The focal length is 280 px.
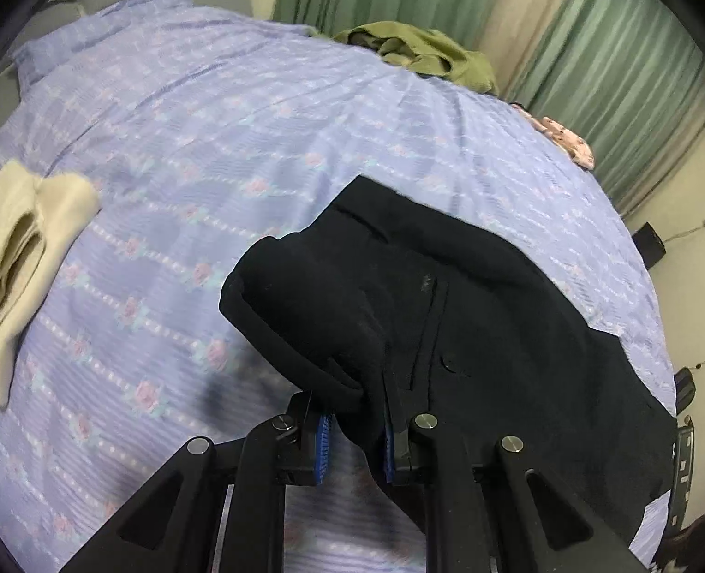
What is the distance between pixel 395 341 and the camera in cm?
17.4

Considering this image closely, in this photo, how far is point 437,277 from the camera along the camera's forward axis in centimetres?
19.9

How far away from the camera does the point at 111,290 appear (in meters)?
0.165

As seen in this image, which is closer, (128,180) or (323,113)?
(128,180)

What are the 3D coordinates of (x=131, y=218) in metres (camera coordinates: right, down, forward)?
(-0.202, -0.064, 0.198)

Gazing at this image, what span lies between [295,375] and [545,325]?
21.8 centimetres

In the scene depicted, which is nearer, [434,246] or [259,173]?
[434,246]

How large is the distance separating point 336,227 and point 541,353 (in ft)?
0.628

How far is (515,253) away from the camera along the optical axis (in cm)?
22.6

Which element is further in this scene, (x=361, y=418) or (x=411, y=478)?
(x=361, y=418)

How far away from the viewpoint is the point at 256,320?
89mm

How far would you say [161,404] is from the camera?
0.142 metres

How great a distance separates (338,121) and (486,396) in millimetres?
345

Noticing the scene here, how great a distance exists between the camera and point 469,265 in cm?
20.7

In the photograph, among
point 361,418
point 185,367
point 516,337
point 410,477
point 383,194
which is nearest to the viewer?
point 410,477

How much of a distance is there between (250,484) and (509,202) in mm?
415

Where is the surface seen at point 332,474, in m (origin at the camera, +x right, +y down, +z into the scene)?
(-0.012, 0.115, 0.147)

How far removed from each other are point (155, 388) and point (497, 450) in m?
0.191

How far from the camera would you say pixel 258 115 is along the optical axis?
30.3 centimetres

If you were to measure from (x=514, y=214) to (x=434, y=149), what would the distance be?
14.1 centimetres

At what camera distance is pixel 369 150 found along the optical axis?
0.310m

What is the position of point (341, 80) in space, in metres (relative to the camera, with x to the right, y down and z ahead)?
(-0.022, -0.393, 0.438)

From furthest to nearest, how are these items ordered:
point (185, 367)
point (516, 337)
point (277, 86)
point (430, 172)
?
point (277, 86) > point (430, 172) > point (516, 337) > point (185, 367)
